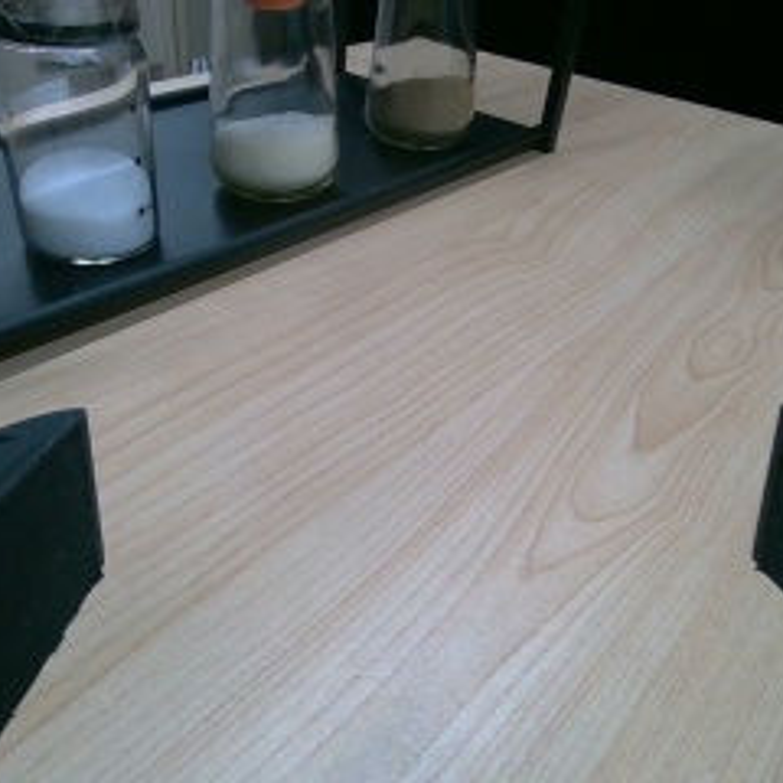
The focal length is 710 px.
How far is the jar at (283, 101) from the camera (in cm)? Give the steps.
Real size ≈ 6.2 cm
Endpoints: (210, 101), (334, 101)
Size in the image = 334 - 210 = 124 px
Depth = focal length · real size / size in the image = 710 · 6.2 / 124 = 35.5 cm
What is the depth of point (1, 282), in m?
0.292
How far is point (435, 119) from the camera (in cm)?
42.1
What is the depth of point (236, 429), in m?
0.236
